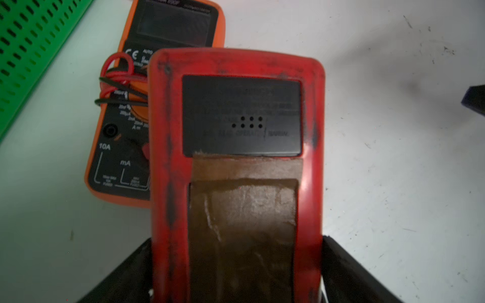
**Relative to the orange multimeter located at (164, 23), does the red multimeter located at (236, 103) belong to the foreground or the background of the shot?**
the foreground

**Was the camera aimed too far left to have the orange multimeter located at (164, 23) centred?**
no

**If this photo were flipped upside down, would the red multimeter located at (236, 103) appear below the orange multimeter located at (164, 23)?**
no

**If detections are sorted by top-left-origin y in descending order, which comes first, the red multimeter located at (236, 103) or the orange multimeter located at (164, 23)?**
the red multimeter

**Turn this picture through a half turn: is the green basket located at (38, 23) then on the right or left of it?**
right

